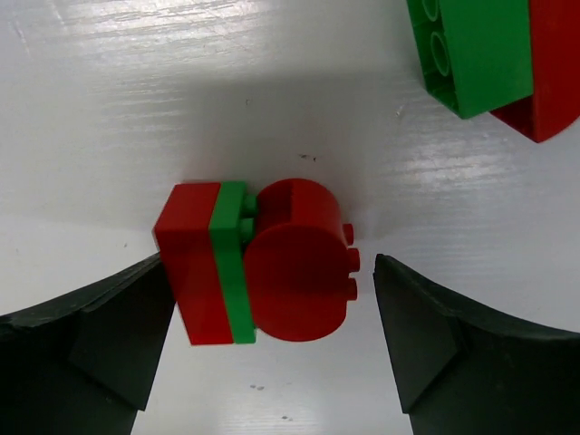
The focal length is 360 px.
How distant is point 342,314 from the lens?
143 millimetres

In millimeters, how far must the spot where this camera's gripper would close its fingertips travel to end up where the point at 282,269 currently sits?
20

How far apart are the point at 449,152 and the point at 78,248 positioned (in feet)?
0.56

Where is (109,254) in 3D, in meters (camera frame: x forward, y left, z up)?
(0.170, 0.087, -0.016)

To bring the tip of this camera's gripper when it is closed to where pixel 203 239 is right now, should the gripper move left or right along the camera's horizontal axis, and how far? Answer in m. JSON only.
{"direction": "left", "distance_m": 0.024}

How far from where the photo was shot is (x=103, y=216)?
15.8cm

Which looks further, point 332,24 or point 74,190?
point 74,190

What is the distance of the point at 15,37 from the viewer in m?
0.12

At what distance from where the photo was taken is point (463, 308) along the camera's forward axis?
8.7 centimetres

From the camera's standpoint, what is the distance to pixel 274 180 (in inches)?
5.77

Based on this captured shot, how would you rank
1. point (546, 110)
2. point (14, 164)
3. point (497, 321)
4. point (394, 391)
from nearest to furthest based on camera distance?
point (497, 321) < point (546, 110) < point (14, 164) < point (394, 391)

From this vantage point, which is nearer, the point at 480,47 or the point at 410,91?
the point at 480,47

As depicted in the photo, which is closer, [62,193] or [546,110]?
[546,110]

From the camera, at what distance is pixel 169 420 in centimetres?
25.4

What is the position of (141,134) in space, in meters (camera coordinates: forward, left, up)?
(0.137, 0.057, 0.033)

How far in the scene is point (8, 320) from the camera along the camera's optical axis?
0.07 metres

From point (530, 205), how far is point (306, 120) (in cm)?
10.3

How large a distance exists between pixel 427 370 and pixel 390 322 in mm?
34

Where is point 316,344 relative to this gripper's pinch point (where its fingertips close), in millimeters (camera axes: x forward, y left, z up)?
(54, -21, -54)

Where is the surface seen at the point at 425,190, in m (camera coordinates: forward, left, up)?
(0.148, -0.056, 0.013)

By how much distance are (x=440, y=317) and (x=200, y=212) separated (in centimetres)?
8.5

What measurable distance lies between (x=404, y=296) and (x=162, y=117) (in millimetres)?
107

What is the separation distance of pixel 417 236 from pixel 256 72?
0.324 feet

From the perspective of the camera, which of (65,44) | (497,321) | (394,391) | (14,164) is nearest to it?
(497,321)

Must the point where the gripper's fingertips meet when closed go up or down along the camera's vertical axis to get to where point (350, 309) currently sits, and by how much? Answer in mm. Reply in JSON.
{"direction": "down", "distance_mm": 30}

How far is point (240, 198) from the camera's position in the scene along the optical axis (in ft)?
0.44

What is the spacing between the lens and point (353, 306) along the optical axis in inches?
7.34
